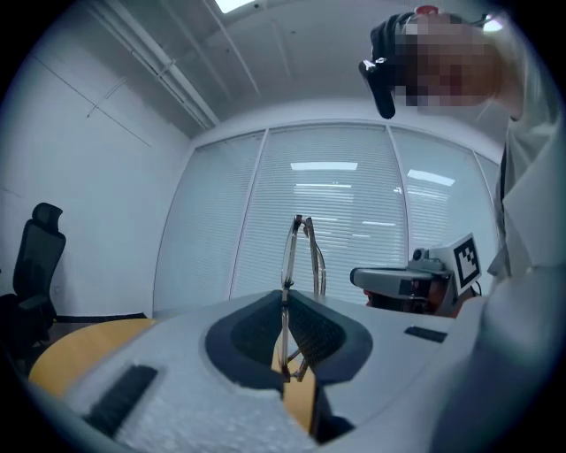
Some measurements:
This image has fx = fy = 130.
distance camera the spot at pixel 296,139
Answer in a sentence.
The camera depth at the spot at pixel 296,139 is 105 centimeters.
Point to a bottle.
I can't spot any bottle.
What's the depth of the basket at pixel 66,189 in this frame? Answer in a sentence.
I don't see the basket anywhere in the frame.
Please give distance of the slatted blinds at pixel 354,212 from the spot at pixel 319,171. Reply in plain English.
Straight-line distance, the slatted blinds at pixel 354,212 to the spot at pixel 319,171: 39 centimeters.
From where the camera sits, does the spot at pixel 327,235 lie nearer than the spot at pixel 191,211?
yep
